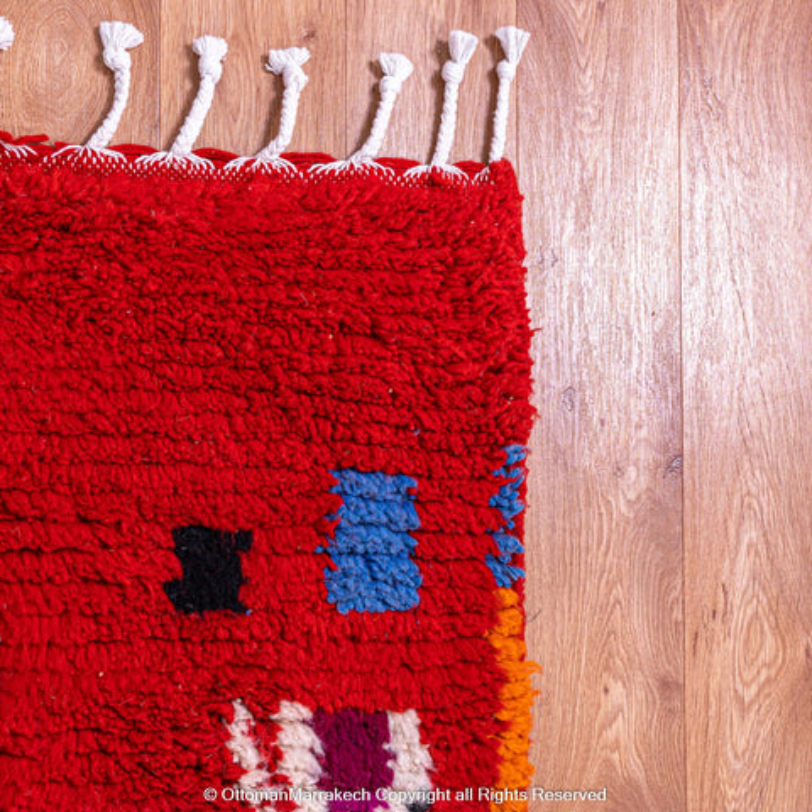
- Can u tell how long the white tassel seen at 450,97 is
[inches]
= 4.5
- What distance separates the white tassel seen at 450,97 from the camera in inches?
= 30.2
